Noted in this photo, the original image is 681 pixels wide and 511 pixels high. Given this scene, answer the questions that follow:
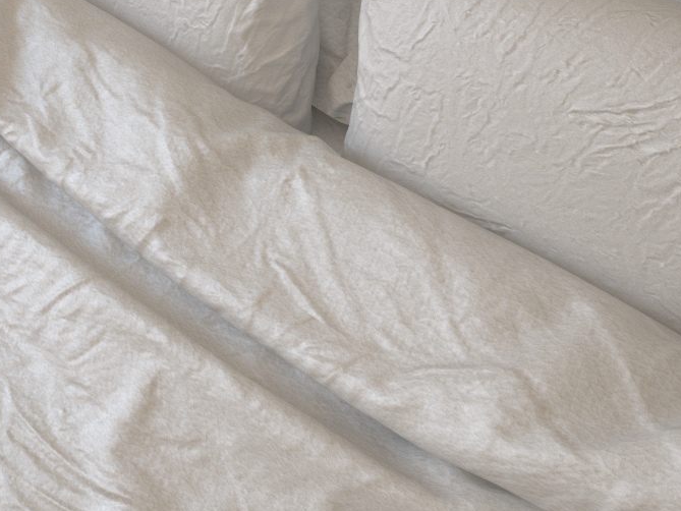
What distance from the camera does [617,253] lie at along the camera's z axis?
75 centimetres

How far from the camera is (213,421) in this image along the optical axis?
0.80m

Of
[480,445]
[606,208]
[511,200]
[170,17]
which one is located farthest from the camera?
[170,17]

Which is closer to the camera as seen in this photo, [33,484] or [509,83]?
[509,83]

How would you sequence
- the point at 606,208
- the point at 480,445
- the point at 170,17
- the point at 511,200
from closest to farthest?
the point at 480,445 → the point at 606,208 → the point at 511,200 → the point at 170,17

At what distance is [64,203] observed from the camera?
3.33 feet

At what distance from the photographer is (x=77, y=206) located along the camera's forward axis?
39.7 inches

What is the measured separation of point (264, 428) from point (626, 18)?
0.44m

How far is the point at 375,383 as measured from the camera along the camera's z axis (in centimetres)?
75

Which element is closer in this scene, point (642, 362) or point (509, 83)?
point (642, 362)

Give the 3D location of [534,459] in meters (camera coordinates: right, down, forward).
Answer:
(0.14, 0.14, 0.65)

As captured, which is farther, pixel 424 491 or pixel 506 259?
pixel 506 259

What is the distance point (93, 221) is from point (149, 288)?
123mm

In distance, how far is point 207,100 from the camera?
946 millimetres

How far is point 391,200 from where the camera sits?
827mm

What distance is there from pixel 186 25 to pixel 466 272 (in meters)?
0.46

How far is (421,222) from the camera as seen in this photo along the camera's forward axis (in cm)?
81

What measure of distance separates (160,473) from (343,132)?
0.45m

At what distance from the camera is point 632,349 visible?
69 cm

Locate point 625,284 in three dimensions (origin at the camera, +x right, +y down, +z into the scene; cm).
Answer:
(24, 2, 76)

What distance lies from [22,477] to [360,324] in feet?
1.14

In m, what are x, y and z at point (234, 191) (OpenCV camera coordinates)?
(-0.11, -0.06, 0.90)

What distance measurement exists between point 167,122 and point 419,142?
0.27 m
